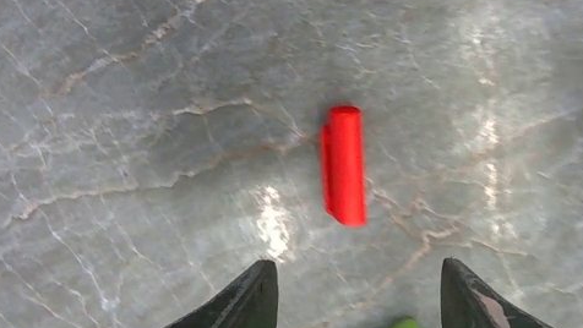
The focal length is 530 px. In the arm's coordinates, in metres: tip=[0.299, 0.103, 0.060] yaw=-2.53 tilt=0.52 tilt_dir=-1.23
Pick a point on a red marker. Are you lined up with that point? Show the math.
Red marker: at (339, 134)
Going straight down, the gripper lands at: (341, 216)
Offset right in the picture ≈ 0.000 m
Offset up in the picture ≈ 0.030 m
Picture right, in the arm's axes = (cos(yaw), sin(yaw)) = (cos(-2.53), sin(-2.53)) = (-0.819, -0.574)
Picture up, in the arm's axes = (-sin(yaw), cos(yaw)) = (0.574, -0.819)
Move = offset right · picture right + offset up · picture up = 0.000 · (-0.819, -0.574) + 0.030 · (0.574, -0.819) = (0.017, -0.025) m
Goal = tip + move = (0.299, 0.103) + (0.017, -0.025) = (0.316, 0.078) m
Length of the move = √(0.017² + (-0.025)²) = 0.030 m
Lined up (within 0.02 m)? 0.030 ≥ 0.02, so no
